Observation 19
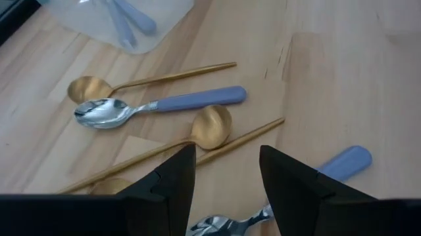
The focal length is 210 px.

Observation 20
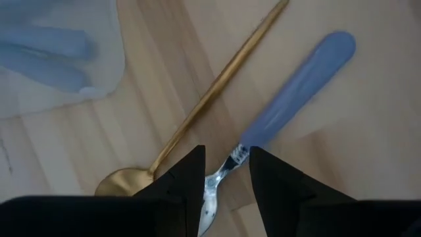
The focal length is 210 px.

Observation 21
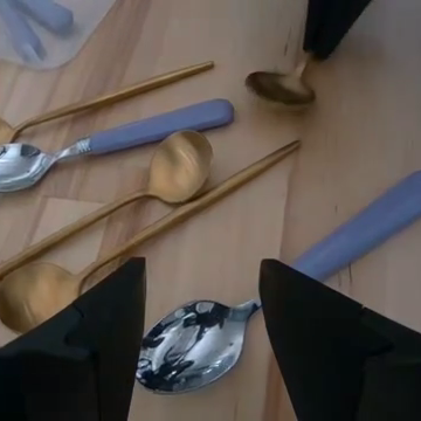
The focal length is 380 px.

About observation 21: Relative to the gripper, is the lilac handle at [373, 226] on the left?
No
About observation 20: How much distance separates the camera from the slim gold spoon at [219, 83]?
Approximately 13.2 centimeters
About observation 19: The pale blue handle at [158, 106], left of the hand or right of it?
Left
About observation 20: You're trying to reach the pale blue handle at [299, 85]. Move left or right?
Right
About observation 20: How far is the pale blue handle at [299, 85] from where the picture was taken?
Approximately 12.1 centimeters
